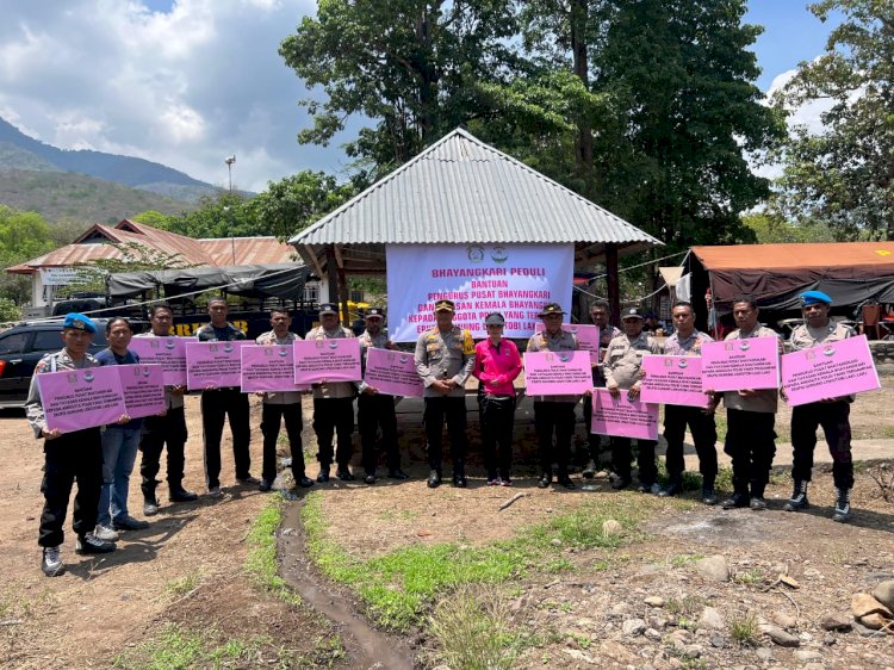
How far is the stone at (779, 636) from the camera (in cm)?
347.9
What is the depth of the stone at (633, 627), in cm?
361.3
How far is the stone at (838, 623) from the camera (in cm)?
360.2
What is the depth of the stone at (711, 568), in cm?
421.5
